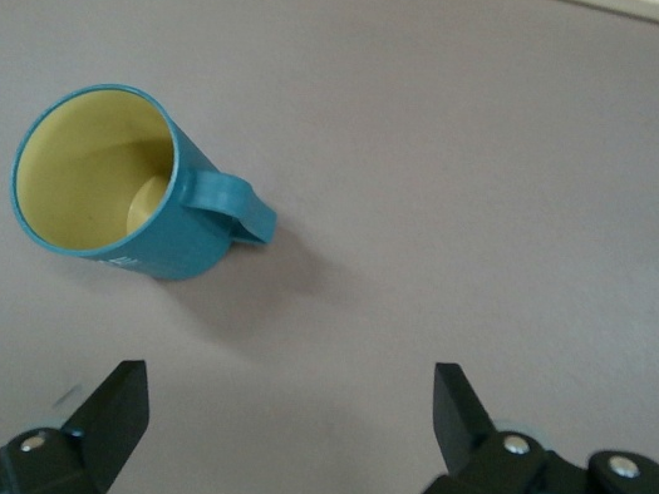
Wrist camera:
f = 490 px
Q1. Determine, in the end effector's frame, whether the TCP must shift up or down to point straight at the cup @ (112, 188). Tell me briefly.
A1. It's up.

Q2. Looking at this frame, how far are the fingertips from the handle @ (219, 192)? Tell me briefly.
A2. Something like 95 mm.

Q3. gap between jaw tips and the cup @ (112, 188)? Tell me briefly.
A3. 185 mm away.

